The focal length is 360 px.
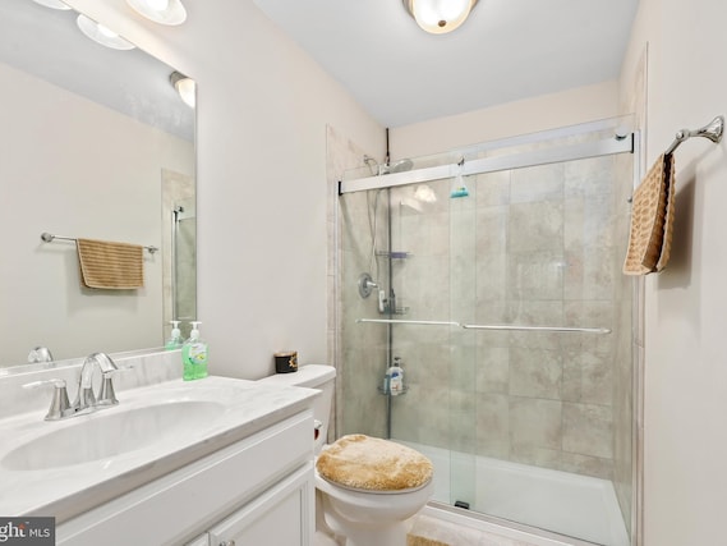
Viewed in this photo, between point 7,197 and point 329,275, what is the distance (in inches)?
58.5

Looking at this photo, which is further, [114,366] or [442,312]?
[442,312]

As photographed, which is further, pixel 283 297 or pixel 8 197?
pixel 283 297

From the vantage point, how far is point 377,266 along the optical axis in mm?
2482

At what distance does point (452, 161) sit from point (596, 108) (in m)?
1.05

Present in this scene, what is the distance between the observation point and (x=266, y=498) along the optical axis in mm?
909

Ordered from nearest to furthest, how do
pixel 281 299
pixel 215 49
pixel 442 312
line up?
pixel 215 49 < pixel 281 299 < pixel 442 312

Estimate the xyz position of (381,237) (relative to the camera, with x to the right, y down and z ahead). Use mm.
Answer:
(127, -249, 2501)

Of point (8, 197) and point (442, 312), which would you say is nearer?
point (8, 197)

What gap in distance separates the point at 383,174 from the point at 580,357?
1.68 metres

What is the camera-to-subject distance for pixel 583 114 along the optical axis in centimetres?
230

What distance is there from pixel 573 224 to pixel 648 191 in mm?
1120

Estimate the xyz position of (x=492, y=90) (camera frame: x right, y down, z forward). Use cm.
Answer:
(86, -121, 237)

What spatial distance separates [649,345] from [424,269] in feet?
4.22

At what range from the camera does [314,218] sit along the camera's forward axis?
2.13 m

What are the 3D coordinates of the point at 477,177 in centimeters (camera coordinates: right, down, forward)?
(67, -56, 210)

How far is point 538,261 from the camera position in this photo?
7.18ft

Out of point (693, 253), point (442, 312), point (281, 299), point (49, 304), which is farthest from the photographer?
point (442, 312)

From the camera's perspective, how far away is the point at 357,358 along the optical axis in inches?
94.9

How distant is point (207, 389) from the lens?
117 cm

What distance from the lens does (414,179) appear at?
2.23 meters

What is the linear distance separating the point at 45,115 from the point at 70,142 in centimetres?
8

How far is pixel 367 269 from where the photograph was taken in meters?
2.46
